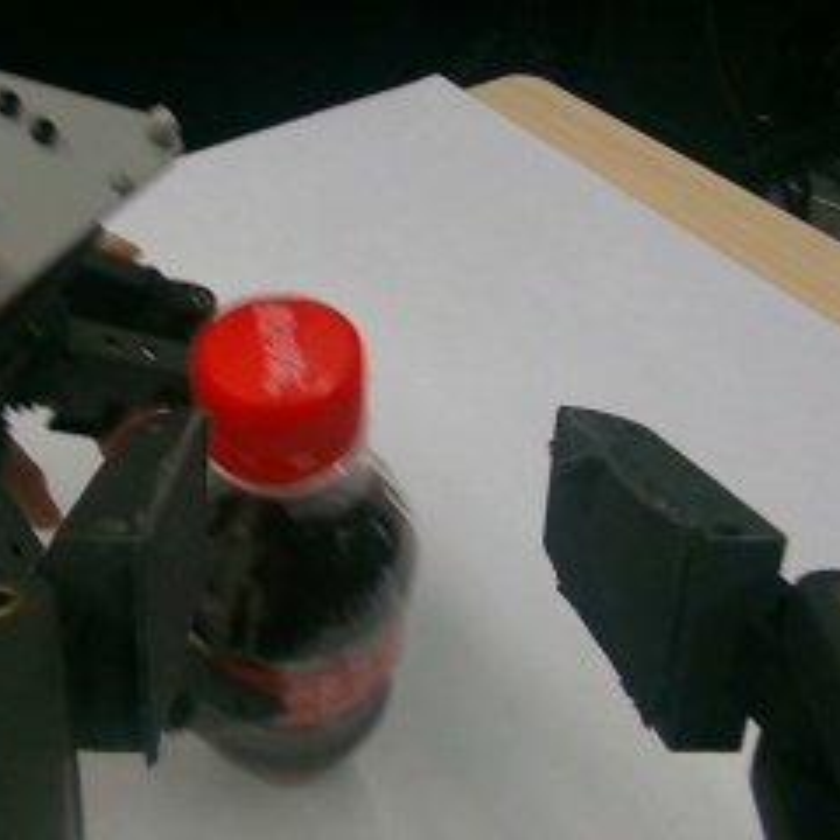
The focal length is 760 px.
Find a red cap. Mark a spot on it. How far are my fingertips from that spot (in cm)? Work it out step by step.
Where the fingertips would meet: at (370, 463), depth ≈ 11.2 cm
Red cap: at (281, 390), depth ≈ 12.6 cm
Ahead = object depth - fingertip depth = 12.6 - 11.2 = 1.4 cm
Right of the fingertips ≈ -1.4 cm
Down from the fingertips ≈ -1.1 cm
Total distance = sqrt(ahead^2 + right^2 + down^2) = sqrt(1.4^2 + (-1.4)^2 + (-1.1)^2) = 2.3 cm
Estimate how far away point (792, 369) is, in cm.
37.5
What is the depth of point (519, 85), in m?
0.617
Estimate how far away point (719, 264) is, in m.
0.432
